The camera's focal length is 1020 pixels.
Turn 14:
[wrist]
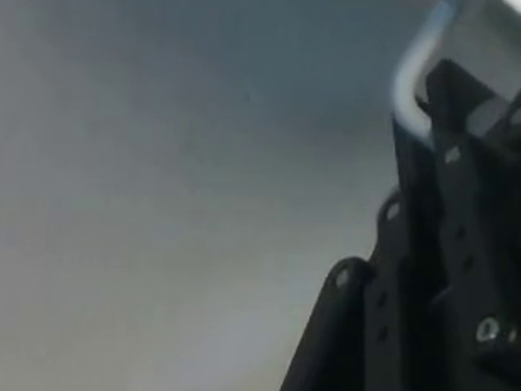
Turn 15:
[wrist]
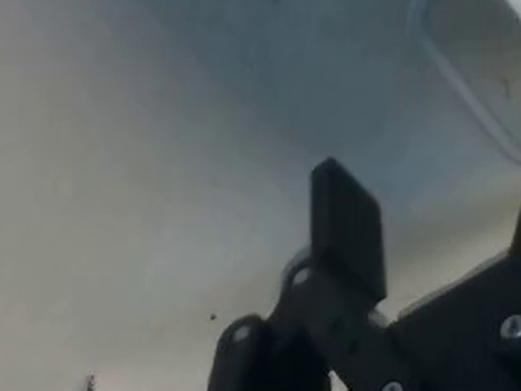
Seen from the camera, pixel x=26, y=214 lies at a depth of 49 centimetres.
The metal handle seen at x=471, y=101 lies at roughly 53 centimetres from the camera.
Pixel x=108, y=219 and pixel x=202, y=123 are 7 centimetres apart.
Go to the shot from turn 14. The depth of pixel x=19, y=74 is 51 centimetres.
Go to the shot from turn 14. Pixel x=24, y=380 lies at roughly 54 centimetres from the camera.
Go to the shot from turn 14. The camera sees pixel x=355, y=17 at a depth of 52 centimetres.
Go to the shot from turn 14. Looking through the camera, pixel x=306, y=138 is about 53 centimetres away.
